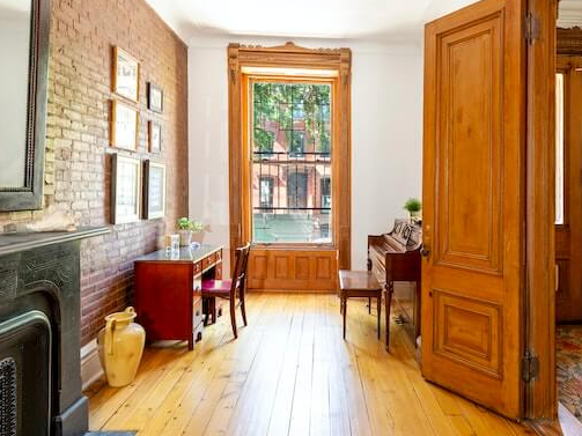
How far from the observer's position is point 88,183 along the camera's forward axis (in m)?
3.24

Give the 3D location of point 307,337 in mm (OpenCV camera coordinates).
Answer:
(184, 1145, 4029)

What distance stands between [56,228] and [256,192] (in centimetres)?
346

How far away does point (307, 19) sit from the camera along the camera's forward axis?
4.69 metres

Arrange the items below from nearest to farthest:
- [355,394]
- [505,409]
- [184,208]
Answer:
[505,409], [355,394], [184,208]

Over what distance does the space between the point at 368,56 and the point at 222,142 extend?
2.33 meters

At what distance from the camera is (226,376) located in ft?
10.8

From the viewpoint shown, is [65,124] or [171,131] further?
[171,131]

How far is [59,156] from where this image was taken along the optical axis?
9.51ft

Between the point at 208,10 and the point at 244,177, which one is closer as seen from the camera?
the point at 208,10

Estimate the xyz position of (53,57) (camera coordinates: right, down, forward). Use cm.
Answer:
(-150, -104, 276)

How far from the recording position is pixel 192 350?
3806mm

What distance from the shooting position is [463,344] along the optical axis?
266 cm

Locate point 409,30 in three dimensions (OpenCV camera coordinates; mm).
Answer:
(1521, -2410, 4867)

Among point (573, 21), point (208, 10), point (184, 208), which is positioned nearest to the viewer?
point (573, 21)

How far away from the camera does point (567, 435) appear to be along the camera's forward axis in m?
2.17

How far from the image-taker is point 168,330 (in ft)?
12.5

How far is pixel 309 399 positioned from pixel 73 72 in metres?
2.80

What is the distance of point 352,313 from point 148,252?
7.63 ft

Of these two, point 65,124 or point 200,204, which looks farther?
point 200,204

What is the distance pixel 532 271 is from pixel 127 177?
10.9 feet

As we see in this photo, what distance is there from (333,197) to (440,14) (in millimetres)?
2703

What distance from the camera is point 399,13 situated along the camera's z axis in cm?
441
